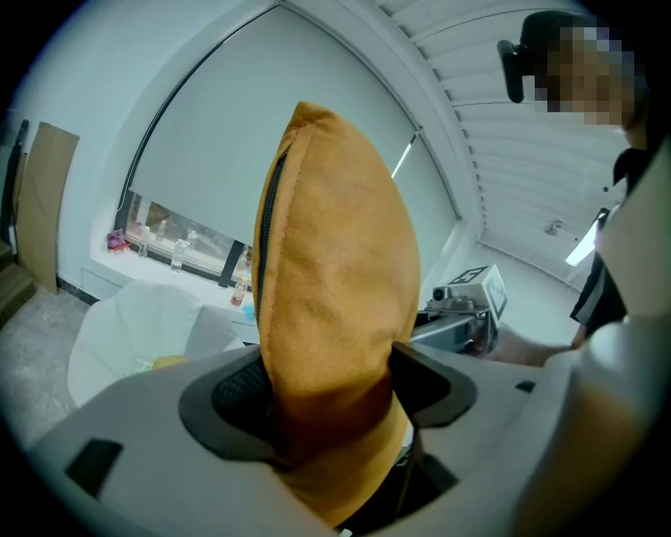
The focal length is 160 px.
**Question:** What depth does the camera see the cushion @ (336, 253) at?
a. 65 millimetres
b. 136 millimetres
**Answer:** a. 65 millimetres

**Question:** So how far away from us is the point at (323, 352) in this picture?
a. 230 millimetres
b. 60 millimetres
c. 118 millimetres
**Answer:** b. 60 millimetres

**Question:** How far away from the viewer does the point at (377, 240) sit?
a. 75 millimetres
b. 106 millimetres
**Answer:** a. 75 millimetres

**Question:** Identify the one closer to the camera: the point at (347, 335) or the point at (274, 150).
a. the point at (347, 335)
b. the point at (274, 150)
**Answer:** a. the point at (347, 335)

**Question:** distance camera the point at (376, 358)
a. 135 millimetres
b. 70 millimetres
c. 36 millimetres
**Answer:** b. 70 millimetres

**Question:** How far do you reckon the point at (269, 177) is from the cushion @ (336, 253)?
a. 46 millimetres
b. 96 millimetres
c. 200 millimetres
**Answer:** a. 46 millimetres

**Question:** How far would I have to move to get from the point at (323, 352) to the point at (274, 150) in a straight line?
a. 1166 millimetres
b. 541 millimetres
**Answer:** a. 1166 millimetres

**Question:** How far is the point at (269, 177) from where the picture was taken?
a. 22 millimetres
b. 107 millimetres
c. 63 millimetres
d. 38 millimetres
**Answer:** c. 63 millimetres

